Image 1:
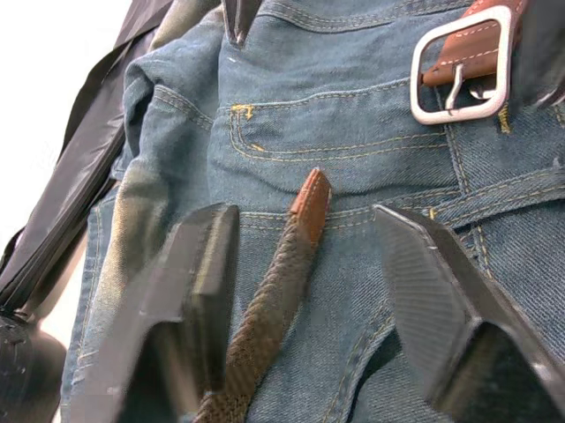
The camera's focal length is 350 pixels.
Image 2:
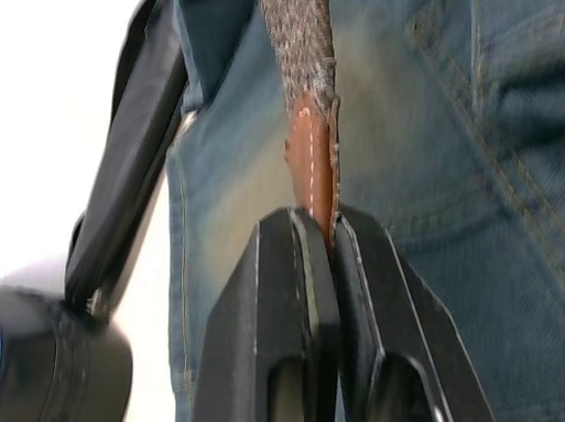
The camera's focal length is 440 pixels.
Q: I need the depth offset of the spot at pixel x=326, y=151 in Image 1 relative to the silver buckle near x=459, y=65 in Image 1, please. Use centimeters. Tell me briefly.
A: 3 centimeters more distance.
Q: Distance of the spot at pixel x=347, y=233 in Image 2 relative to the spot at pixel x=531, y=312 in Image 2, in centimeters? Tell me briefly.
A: ~7 centimeters
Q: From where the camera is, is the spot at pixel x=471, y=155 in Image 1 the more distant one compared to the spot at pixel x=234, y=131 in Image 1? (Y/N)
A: N
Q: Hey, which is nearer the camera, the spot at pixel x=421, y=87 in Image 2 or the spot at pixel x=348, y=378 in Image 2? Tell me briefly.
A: Looks like the spot at pixel x=348, y=378 in Image 2.
